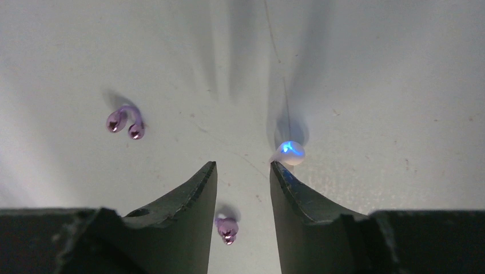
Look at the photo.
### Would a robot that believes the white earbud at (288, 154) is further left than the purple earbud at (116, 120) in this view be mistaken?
yes

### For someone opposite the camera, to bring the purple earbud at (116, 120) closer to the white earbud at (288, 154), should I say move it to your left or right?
left

